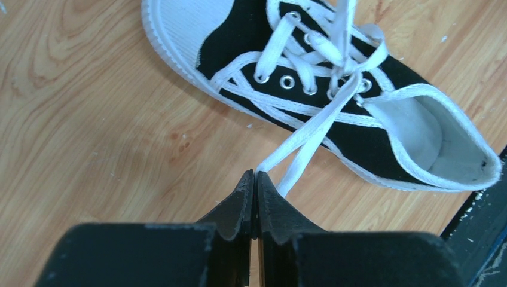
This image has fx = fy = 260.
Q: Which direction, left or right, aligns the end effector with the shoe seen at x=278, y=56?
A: right
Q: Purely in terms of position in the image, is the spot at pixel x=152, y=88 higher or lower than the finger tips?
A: higher
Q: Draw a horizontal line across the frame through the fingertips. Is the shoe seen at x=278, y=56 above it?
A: yes
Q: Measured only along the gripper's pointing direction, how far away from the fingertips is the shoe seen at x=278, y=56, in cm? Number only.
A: 5.4
